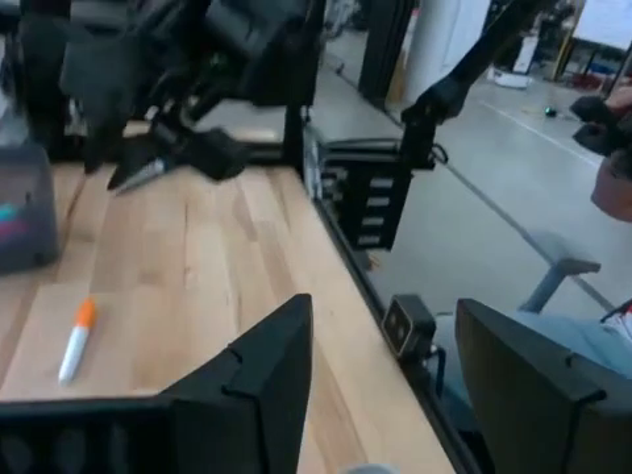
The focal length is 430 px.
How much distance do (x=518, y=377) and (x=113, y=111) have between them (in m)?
0.309

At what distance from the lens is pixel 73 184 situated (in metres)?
0.600

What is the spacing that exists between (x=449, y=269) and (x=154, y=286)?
176.5 cm

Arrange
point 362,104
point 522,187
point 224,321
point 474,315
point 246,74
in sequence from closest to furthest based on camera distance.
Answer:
point 474,315, point 246,74, point 224,321, point 522,187, point 362,104

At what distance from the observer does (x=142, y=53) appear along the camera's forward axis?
12.31 inches

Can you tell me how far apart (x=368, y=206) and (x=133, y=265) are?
462 millimetres

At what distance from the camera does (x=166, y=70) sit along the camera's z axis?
1.043 ft

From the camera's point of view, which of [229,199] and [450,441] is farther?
[229,199]

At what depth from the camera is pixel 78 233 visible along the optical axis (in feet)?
1.678

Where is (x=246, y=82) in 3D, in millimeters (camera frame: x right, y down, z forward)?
(-47, -106, 299)

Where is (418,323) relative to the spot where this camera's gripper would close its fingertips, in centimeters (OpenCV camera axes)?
(7.2, 5.7, 26.5)

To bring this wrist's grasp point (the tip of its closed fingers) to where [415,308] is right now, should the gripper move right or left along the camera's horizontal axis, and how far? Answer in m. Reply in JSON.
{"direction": "right", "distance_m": 0.073}

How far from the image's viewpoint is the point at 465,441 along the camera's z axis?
1.104 ft

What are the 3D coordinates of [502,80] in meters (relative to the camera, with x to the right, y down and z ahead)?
(2.519, -2.107, 5.559)

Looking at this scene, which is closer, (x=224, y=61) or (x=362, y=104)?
(x=224, y=61)

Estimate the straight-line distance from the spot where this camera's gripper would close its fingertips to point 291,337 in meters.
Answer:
0.036

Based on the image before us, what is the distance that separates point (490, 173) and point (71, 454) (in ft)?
11.280

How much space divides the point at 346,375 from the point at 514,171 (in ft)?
10.910

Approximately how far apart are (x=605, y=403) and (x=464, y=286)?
197.9 cm

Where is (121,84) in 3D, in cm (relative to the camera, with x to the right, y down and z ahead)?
(-12.9, -10.2, 29.7)

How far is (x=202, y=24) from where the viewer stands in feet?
1.051

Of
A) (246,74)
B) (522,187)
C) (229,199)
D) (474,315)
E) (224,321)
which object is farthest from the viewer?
(522,187)

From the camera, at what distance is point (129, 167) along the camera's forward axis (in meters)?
0.387

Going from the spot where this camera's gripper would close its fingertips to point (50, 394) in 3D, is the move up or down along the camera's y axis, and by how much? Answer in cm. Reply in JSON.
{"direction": "down", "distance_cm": 9.9}

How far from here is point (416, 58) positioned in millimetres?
3952

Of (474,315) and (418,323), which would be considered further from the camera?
(418,323)

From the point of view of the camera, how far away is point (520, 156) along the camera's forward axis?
359.4 cm
